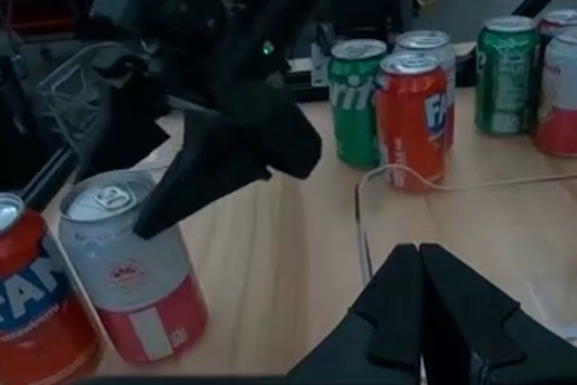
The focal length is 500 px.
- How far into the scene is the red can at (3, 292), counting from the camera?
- About 28.1 cm
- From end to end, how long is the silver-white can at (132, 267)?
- About 12.9 cm
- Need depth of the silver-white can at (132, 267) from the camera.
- About 29.2 cm
